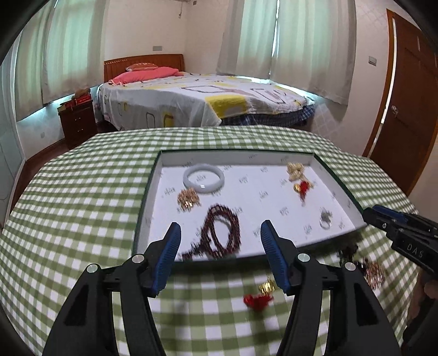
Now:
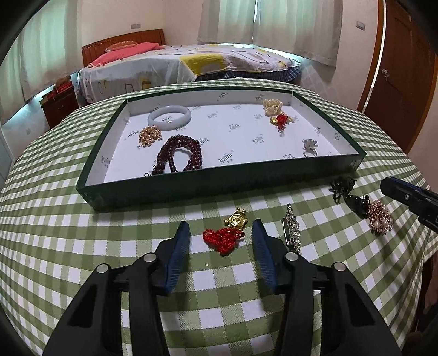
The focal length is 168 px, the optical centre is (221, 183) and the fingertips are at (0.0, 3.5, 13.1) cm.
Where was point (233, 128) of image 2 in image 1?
[263, 197]
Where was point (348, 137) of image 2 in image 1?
[358, 205]
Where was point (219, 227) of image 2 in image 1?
[255, 293]
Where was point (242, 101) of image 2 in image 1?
[268, 162]
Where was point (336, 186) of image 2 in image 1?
[342, 253]
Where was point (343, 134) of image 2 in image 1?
[355, 202]
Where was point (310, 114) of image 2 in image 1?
[327, 178]
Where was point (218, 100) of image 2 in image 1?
[248, 161]
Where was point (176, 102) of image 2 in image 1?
[209, 160]
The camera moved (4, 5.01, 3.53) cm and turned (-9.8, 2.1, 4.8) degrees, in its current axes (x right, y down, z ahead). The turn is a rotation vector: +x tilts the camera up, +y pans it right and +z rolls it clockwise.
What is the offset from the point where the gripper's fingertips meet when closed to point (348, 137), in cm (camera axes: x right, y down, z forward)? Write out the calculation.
Match in image 1: (358, 205)
Lens distortion: too large to triangulate
Depth by eye ≈ 19.2 cm
Right of the camera ≈ 19.1 cm
Down from the camera ≈ -6.9 cm
From the fingertips = (right, down, depth) - fingertips = (19.1, -6.9, 19.2) - (0.0, 3.5, 13.1) = (19.1, -10.4, 6.1) cm
Is that point where the fingertips would close? no
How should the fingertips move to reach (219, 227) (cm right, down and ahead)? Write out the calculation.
Match in image 1: (255, 293)
Lens distortion: too large to triangulate
Depth by eye ≈ 13.3 cm
Right of the camera = (x - centre x) · depth / focal length = (219 - 221) · 13.3 / 168 = -0.2 cm
Down from the camera = (y - centre y) · depth / focal length = (227 - 183) · 13.3 / 168 = 3.5 cm
From the fingertips = (right, down, depth) - fingertips = (-0.2, 3.5, 13.3) - (0.0, 3.5, 13.1) = (-0.2, 0.0, 0.2) cm
Is that point where the fingertips would close? yes
